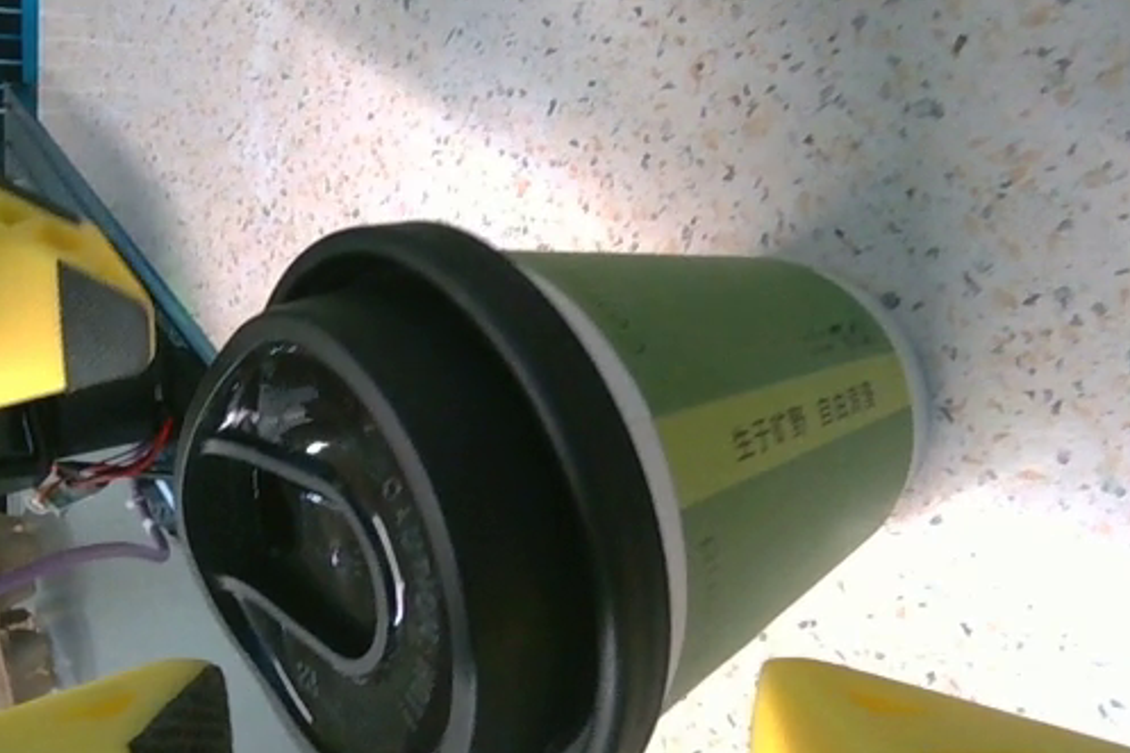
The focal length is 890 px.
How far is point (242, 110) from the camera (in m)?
0.374
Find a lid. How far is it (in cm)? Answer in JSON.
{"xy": [419, 515], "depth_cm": 10.0}
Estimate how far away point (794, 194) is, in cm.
19.0
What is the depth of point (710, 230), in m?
0.207
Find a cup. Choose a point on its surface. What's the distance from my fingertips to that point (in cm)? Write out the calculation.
Where the fingertips would meet: pixel (484, 701), depth ≈ 9.3 cm
Cup: pixel (501, 492), depth ≈ 9.8 cm
Ahead = object depth − fingertip depth = 9.8 − 9.3 = 0.5 cm
Right of the fingertips ≈ 0.2 cm
Down from the fingertips ≈ -2.1 cm
Straight-line distance = √(ahead² + right² + down²) = √(0.5² + 0.2² + (-2.1)²) = 2.2 cm
